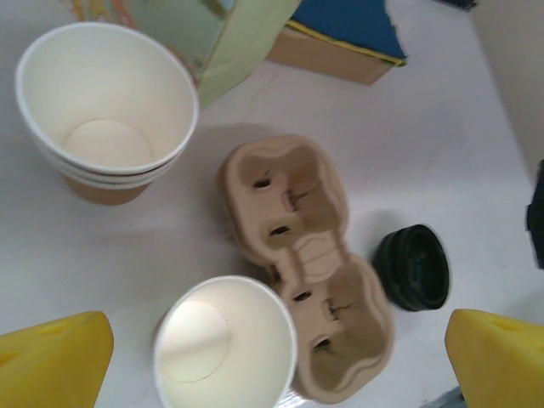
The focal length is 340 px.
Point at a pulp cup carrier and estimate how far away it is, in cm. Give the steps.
Position in the image: (302, 264)
Edges: (261, 140), (358, 390)
Apparent size = √((358 − 261)² + (390 − 140)²) = 268 px
True size ≈ 21.0 cm
Distance from the camera = focal length × true size ÷ apparent size = 340 × 21.0 ÷ 268 = 26.6 cm
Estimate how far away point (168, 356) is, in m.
0.26
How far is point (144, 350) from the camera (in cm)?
25.4
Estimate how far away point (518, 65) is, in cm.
68.1
